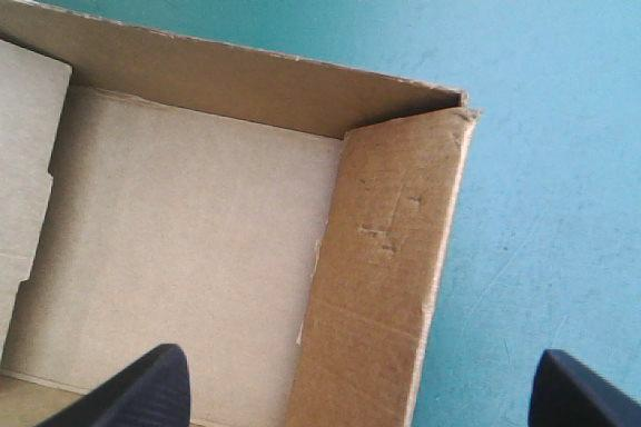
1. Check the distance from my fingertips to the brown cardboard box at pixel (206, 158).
My estimate: 9.2 in.
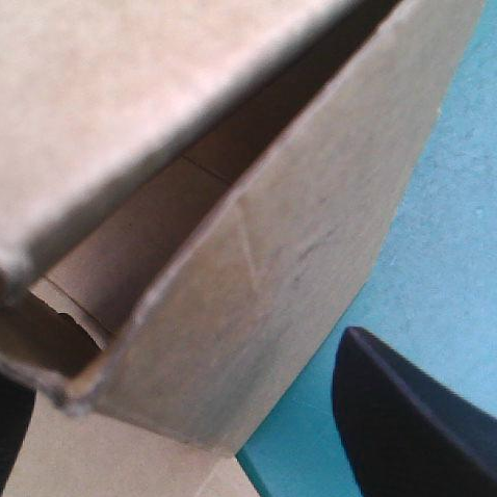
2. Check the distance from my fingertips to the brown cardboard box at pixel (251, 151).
My estimate: 6.1 in.
